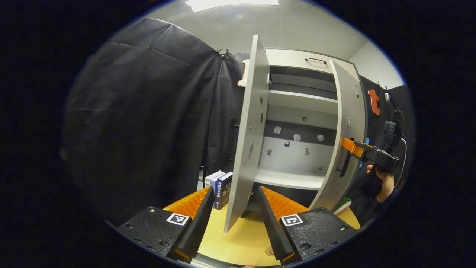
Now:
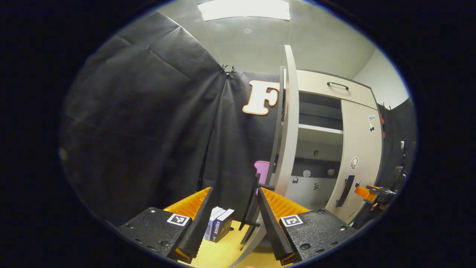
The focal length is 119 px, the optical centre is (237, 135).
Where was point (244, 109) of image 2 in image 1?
[239, 84]
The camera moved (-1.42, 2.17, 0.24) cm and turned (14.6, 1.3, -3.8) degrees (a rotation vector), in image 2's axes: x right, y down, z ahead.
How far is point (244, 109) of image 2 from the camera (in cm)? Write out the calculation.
In image 1: (239, 84)
Lens distortion: too large to triangulate
Depth by eye: about 70.9 cm
